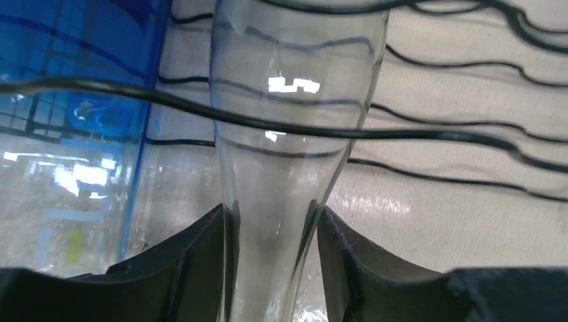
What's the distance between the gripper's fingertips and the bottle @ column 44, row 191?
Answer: The gap is 144 mm.
